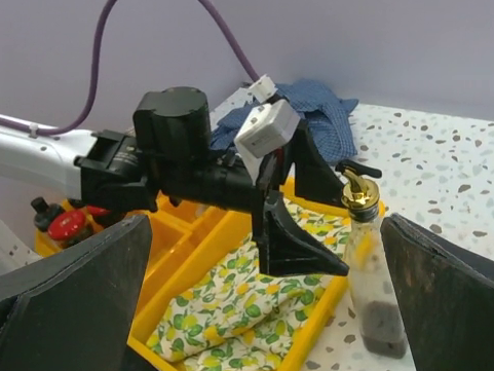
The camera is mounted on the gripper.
1. How much more forward travel do the fingers need to be level with the lemon-print cloth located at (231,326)?
10.5 centimeters.
2. Where is the lemon-print cloth left-right relative to the gripper fingers, and how far?
Left 4.9 centimeters.
